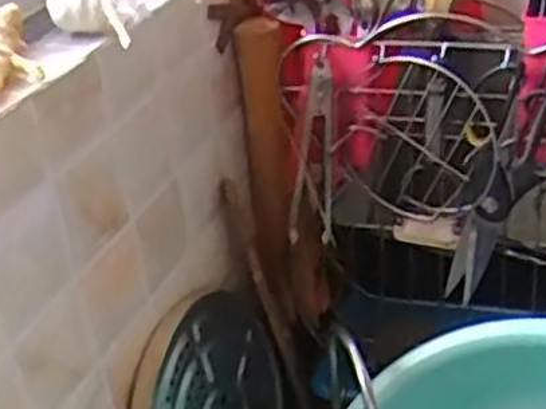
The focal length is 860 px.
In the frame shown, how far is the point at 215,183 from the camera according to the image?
0.75 meters

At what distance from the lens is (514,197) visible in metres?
0.71

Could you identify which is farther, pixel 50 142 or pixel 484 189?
pixel 484 189

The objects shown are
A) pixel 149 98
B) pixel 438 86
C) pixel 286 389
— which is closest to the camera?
pixel 149 98

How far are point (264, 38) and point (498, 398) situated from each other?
0.37 metres

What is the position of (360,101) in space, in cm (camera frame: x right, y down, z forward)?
(7.5, -8.9, 74.3)

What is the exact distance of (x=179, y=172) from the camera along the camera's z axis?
27.55 inches

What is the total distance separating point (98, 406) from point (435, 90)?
1.172ft

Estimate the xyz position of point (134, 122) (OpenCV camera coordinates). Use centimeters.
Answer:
(-9.9, -5.8, 61.7)

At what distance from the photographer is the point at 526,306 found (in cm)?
94.2

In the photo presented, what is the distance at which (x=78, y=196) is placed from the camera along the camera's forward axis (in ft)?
1.90

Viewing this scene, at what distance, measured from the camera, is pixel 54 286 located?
563mm

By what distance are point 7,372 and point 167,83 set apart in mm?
245

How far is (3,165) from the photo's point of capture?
503 mm

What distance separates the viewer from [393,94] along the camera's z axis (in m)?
0.72

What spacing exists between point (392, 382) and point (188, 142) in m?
0.27

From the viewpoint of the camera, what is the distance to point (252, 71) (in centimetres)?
75.9

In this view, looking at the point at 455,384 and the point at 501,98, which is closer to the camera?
the point at 501,98

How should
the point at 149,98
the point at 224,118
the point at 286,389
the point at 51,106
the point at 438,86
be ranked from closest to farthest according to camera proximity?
1. the point at 51,106
2. the point at 149,98
3. the point at 438,86
4. the point at 224,118
5. the point at 286,389

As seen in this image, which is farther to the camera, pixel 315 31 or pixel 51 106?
pixel 315 31

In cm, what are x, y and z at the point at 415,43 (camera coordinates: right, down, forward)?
(11.6, -13.1, 70.3)

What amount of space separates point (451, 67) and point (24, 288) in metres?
0.36

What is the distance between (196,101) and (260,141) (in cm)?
9.5
